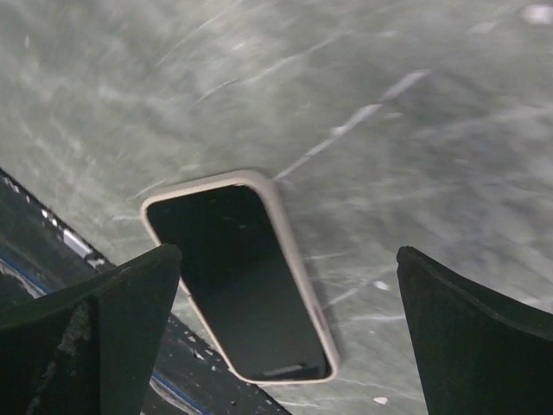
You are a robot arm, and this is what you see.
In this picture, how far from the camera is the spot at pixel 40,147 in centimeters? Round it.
21 centimetres

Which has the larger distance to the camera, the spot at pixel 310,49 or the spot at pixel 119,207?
The spot at pixel 119,207

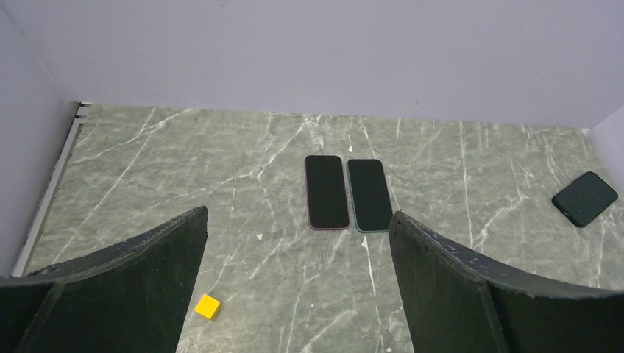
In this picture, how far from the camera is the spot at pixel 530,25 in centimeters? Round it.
53 centimetres

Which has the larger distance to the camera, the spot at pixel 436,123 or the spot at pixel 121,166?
The spot at pixel 436,123

